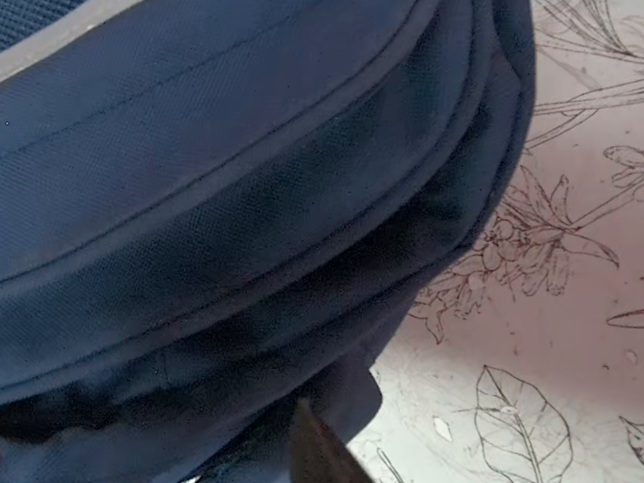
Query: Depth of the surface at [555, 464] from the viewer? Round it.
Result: The surface at [555, 464] sits about 26 cm away.
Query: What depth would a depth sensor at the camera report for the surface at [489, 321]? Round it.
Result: Roughly 25 cm from the viewpoint.
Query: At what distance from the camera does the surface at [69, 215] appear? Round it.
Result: The depth is 12 cm.
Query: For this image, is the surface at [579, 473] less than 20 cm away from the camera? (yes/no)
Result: no
